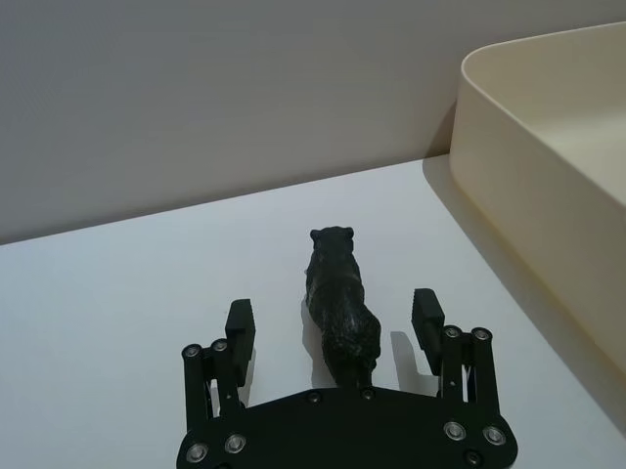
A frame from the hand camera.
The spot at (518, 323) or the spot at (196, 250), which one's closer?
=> The spot at (518, 323)
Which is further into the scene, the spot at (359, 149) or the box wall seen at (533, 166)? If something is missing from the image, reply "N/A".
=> The spot at (359, 149)
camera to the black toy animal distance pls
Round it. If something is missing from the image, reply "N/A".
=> 16 centimetres
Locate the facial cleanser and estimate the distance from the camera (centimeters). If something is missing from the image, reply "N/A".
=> N/A
